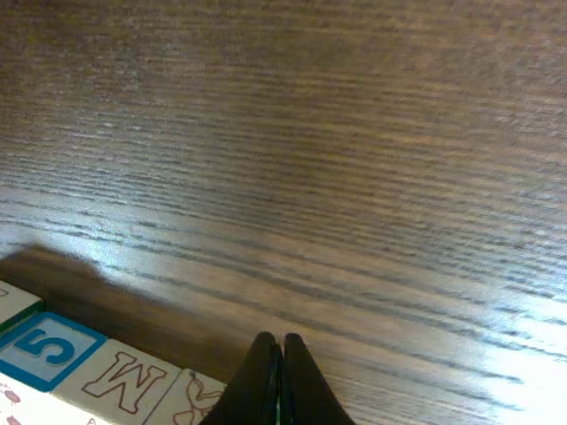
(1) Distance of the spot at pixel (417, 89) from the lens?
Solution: 9.3 centimeters.
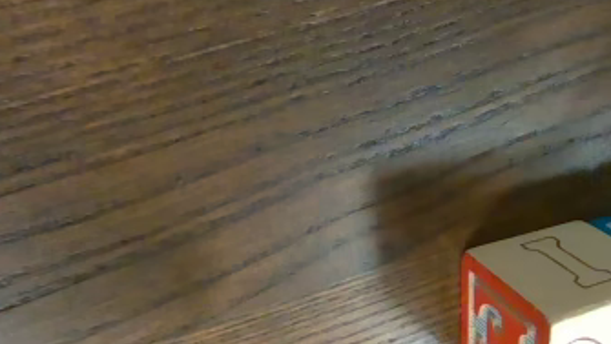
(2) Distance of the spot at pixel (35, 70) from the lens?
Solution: 8.9 centimeters.
